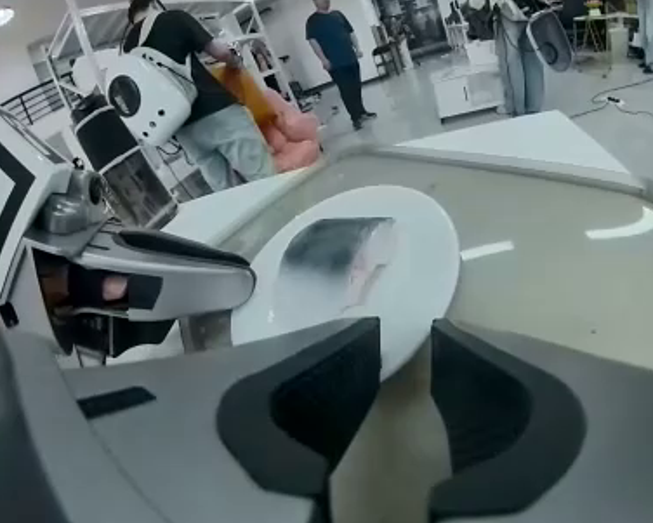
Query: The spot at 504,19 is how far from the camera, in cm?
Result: Close to 97.6 cm.
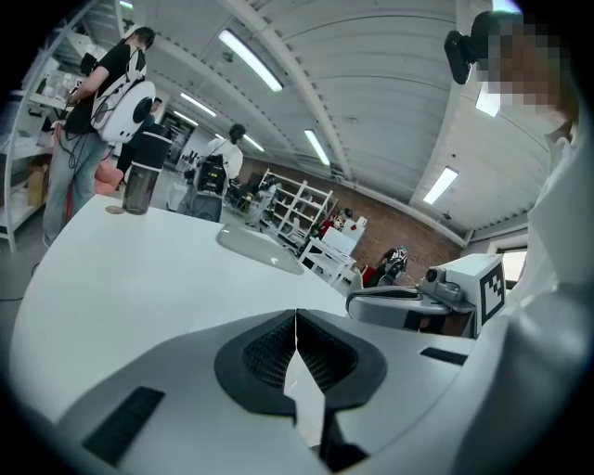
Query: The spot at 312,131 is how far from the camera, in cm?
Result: Close to 233.9 cm.
